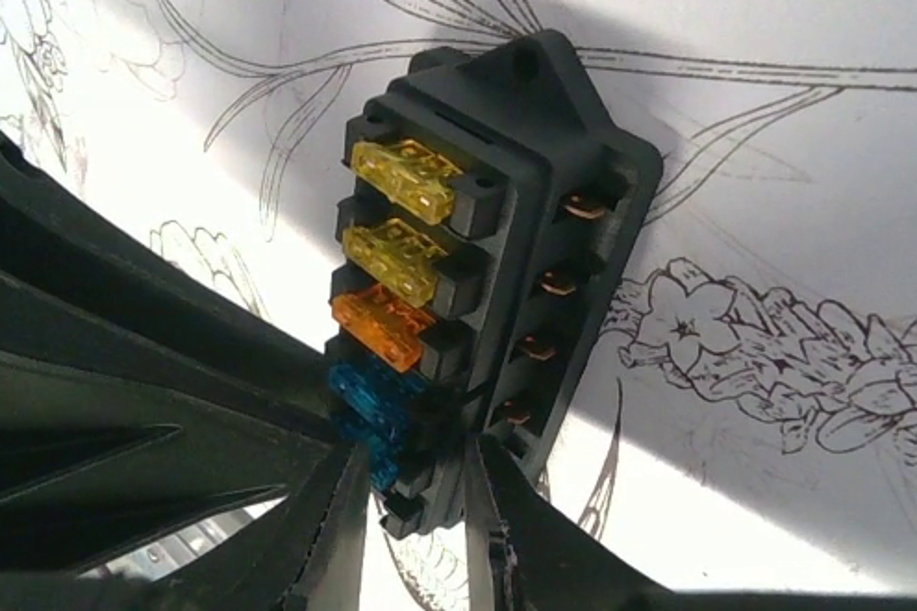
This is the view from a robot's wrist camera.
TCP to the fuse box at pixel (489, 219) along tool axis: 0.7 centimeters
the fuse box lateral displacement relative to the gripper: Right: 1.6 centimeters
